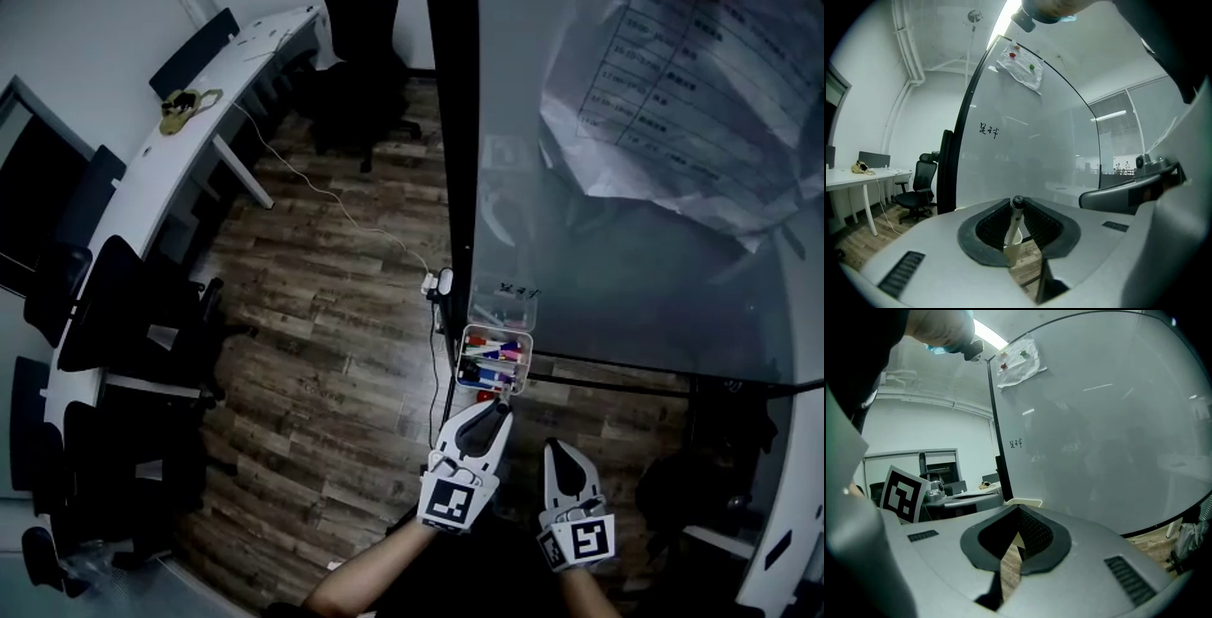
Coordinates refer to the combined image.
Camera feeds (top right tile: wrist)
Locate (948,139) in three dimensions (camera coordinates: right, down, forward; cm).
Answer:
(-14.1, -3.0, 15.6)

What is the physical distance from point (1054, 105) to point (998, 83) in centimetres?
26.7

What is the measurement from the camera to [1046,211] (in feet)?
0.23

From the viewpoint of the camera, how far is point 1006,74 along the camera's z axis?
247mm

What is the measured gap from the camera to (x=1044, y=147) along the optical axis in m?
0.31

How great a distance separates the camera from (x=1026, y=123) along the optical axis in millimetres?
275

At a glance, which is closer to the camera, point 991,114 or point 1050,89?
point 991,114

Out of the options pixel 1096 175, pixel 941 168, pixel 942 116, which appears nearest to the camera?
pixel 941 168

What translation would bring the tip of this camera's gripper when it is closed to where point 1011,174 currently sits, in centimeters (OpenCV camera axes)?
(-2.5, 0.0, 12.7)

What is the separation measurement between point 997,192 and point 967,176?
0.08m

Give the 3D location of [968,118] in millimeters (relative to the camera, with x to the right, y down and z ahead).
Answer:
(-114, -84, 188)

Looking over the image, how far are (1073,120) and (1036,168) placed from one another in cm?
40.1

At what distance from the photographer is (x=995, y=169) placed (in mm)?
214

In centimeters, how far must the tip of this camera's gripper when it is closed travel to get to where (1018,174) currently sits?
13.8

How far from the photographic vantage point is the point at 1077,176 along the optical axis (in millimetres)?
445

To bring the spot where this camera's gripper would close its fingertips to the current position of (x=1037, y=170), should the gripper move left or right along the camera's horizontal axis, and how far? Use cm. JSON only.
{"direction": "right", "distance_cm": 5.4}

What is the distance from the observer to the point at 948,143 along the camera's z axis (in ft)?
0.51

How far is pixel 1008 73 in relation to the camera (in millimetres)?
249

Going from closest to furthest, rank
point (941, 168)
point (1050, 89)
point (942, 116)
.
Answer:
point (941, 168), point (1050, 89), point (942, 116)

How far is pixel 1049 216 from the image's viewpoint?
0.201 feet

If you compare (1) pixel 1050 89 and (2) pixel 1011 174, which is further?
(1) pixel 1050 89

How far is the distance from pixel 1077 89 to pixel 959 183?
2.69m

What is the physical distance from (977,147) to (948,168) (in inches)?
3.01

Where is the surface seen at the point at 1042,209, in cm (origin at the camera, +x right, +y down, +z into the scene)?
(2.2, 5.0, 7.3)

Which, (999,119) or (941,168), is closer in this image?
(941,168)

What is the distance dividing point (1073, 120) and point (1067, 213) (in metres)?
0.54

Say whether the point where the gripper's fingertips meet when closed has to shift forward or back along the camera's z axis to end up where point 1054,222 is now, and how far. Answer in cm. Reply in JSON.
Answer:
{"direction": "back", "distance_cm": 5.5}
